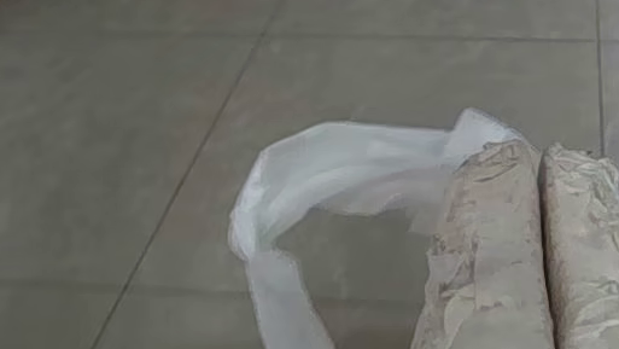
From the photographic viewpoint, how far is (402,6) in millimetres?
1499

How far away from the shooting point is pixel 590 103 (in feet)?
3.899

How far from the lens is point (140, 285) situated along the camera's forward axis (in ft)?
3.451

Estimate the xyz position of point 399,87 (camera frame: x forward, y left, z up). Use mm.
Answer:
(1296, -150, 142)

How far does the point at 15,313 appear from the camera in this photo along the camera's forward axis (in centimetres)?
105.3

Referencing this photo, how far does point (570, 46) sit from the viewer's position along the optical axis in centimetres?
131.6

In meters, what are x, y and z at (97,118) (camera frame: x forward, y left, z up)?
(1.359, 0.333, 0.086)

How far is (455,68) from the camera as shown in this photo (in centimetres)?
131.6

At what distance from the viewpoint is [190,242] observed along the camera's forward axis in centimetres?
109.7

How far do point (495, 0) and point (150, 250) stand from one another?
797mm

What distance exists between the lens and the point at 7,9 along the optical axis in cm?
170.4

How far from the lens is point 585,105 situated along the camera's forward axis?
1185 millimetres

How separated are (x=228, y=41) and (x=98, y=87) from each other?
23.5 cm

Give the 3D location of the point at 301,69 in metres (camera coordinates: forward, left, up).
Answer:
(1.379, 0.010, 0.177)
